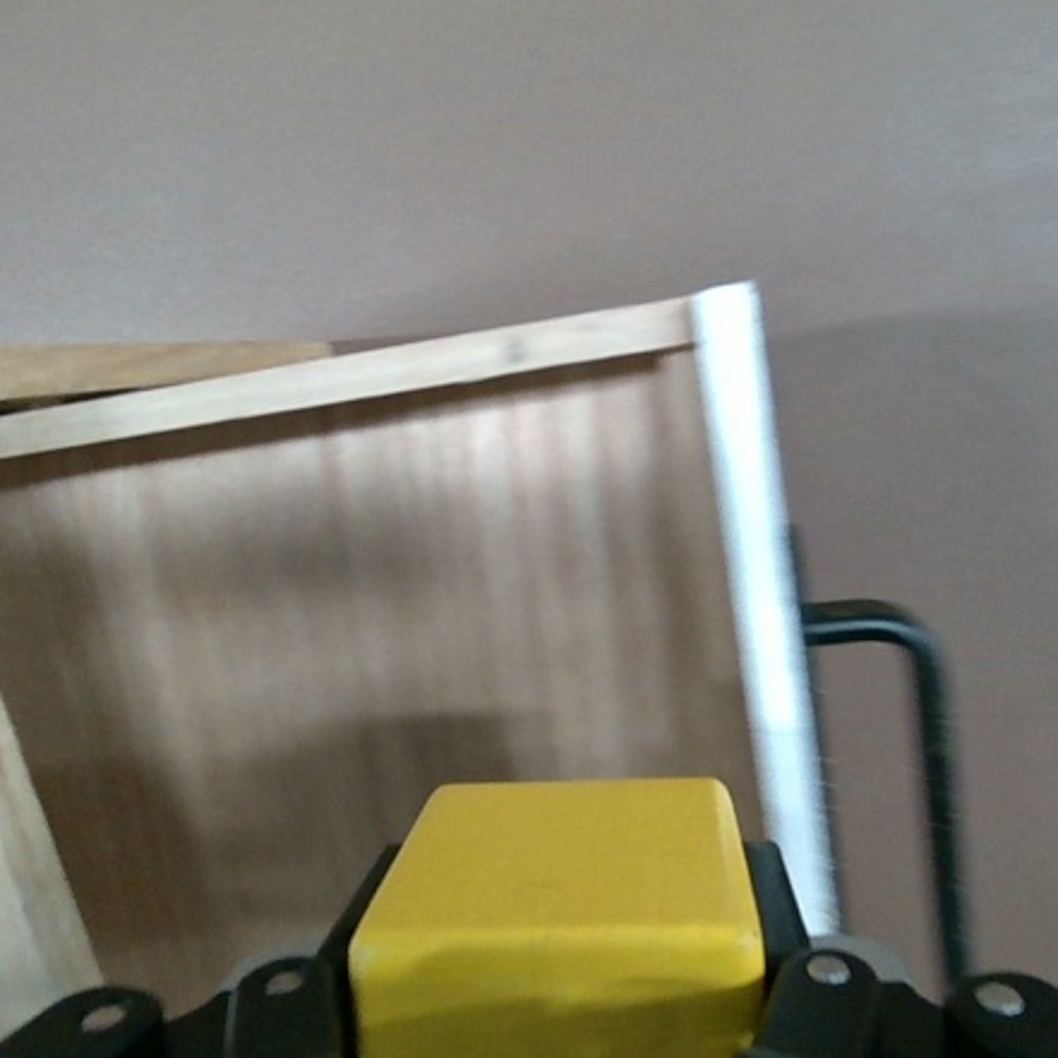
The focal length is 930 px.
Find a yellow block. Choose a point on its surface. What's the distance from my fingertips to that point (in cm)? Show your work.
Where the fingertips would meet: pixel (580, 886), depth ~ 16.4 cm
Yellow block: pixel (557, 946), depth ~ 11.1 cm
Ahead = object depth - fingertip depth = 11.1 - 16.4 = -5.3 cm
Right of the fingertips ~ 0.1 cm
Down from the fingertips ~ -1.2 cm
Distance = sqrt(ahead**2 + right**2 + down**2) = sqrt((-5.3)**2 + 0.1**2 + (-1.2)**2) = 5.4 cm
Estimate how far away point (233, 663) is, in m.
0.252
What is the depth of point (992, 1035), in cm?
10.0
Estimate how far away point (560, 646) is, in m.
0.246
